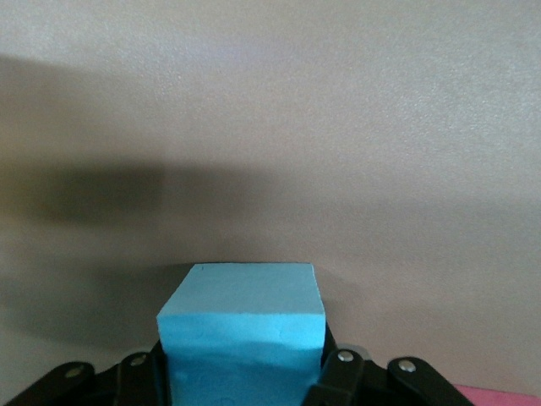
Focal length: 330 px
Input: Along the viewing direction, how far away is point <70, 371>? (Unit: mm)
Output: around 103 mm
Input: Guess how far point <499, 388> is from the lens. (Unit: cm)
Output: around 17 cm
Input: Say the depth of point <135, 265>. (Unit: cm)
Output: around 18 cm
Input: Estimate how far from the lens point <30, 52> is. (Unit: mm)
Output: around 160 mm
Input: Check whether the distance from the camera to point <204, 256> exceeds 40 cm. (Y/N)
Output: N
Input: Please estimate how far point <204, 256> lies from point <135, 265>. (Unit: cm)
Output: around 4 cm
